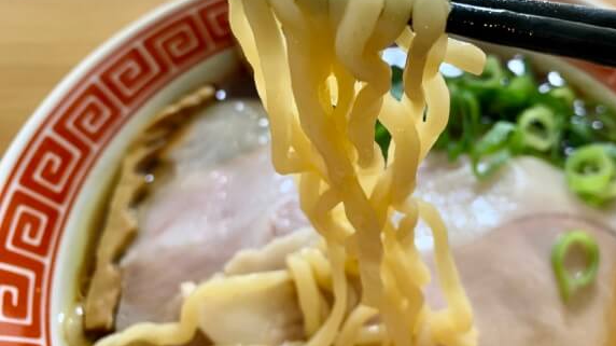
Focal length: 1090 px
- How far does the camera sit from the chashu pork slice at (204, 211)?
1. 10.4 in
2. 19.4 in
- 1
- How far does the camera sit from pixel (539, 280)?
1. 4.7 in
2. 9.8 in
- 2
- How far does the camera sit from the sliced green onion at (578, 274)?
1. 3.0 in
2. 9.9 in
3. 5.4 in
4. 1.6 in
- 2
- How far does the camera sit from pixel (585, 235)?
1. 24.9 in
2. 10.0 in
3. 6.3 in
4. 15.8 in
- 2
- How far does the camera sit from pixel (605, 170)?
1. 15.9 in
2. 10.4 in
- 2
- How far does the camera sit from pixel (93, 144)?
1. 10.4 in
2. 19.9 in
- 1
